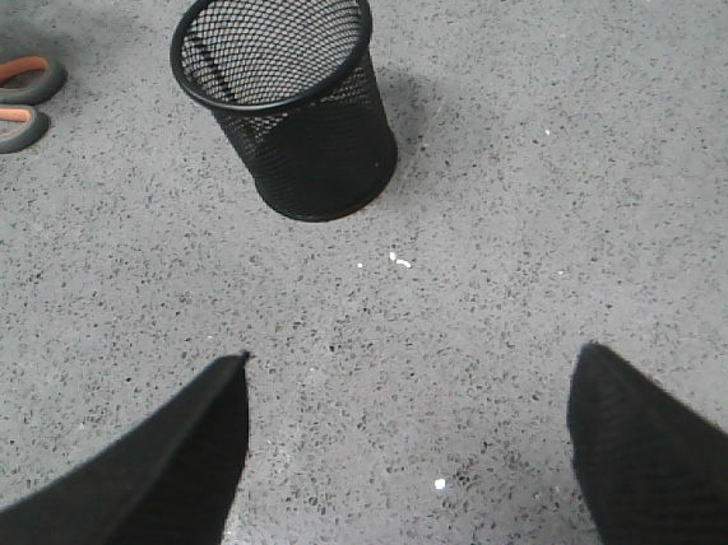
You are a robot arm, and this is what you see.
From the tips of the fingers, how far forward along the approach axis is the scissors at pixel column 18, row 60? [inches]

Roughly 13.3 in ahead of the tips.

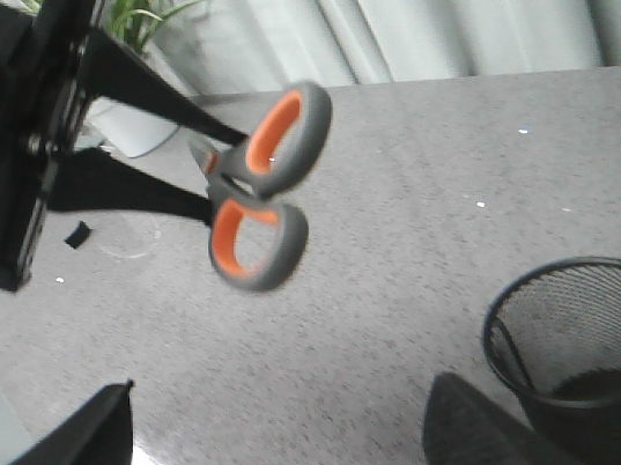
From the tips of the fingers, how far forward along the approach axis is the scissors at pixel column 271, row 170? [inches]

Roughly 4.1 in ahead of the tips.

